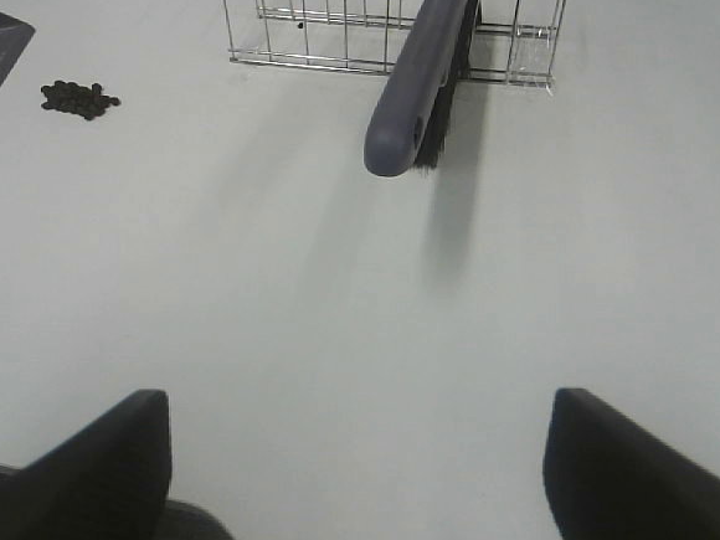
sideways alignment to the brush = 0.041 meters right
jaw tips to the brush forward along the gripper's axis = 0.264 meters
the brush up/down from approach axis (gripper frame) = 0.047 meters up
